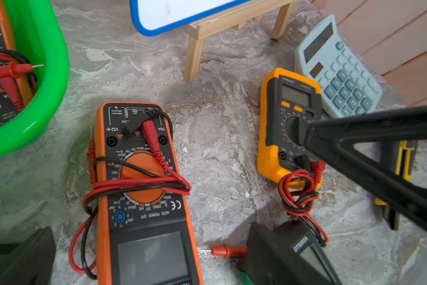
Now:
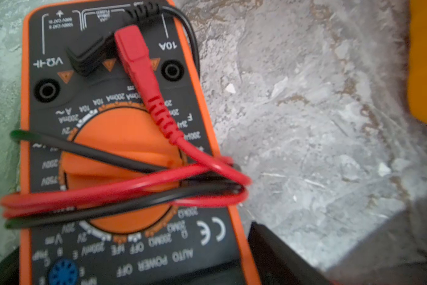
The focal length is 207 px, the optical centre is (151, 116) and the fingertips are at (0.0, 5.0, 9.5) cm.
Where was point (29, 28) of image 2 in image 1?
[103, 112]
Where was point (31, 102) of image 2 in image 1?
[105, 146]
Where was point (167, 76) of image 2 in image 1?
[160, 142]
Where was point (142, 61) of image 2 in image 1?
[154, 135]
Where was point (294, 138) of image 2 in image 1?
[212, 177]
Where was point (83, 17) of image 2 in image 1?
[126, 110]
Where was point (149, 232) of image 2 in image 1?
[153, 203]
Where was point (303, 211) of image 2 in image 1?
[214, 212]
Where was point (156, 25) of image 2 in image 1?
[156, 119]
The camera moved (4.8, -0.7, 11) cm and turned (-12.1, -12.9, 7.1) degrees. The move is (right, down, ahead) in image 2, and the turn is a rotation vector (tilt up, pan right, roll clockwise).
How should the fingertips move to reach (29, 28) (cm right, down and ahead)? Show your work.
Same point in image 1: (103, 112)
Lens distortion: small
Without the rotation = (103, 112) rotated by (12.1, 12.9, -7.1) degrees = (147, 71)
Shift in x = 147 - 29 = 118 px
Pixels from centre = 147 - 151 = -4 px
Depth = (focal length · move right - pixels from centre · move ahead) / shift = (207 · 4.8 - (-4) · 11) / 118 = (993.6 - (-44)) / 118 = 1037.6 / 118 = 8.8 cm
Right of the camera ≈ -5.2 cm
Down from the camera ≈ -3.5 cm
From the fingertips = (right, down, depth) - fingertips = (-5.2, -3.5, 8.8) - (0.0, 5.0, 9.5) = (-5.2, -8.5, -0.7) cm
If I closed now, would that point be between the fingertips? no
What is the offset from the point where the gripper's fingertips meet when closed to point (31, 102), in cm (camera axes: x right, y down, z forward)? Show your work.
Same point in image 1: (105, 146)
Lens distortion: small
Without the rotation = (105, 146) rotated by (12.1, 12.9, -7.1) degrees = (154, 104)
Shift in x = 154 - 31 = 123 px
Pixels from centre = 154 - 151 = 3 px
Depth = (focal length · move right - pixels from centre · move ahead) / shift = (207 · 4.8 - 3 · 11) / 123 = (993.6 - 33) / 123 = 960.6 / 123 = 7.8 cm
Right of the camera = (x - centre x) · depth / focal length = (31 - 151) · 7.8 / 207 = -4.5 cm
Down from the camera = (y - centre y) · depth / focal length = (102 - 116) · 7.8 / 207 = -0.5 cm
From the fingertips = (right, down, depth) - fingertips = (-4.5, -0.5, 7.8) - (0.0, 5.0, 9.5) = (-4.5, -5.5, -1.7) cm
If I closed now, would that point be between the fingertips? no
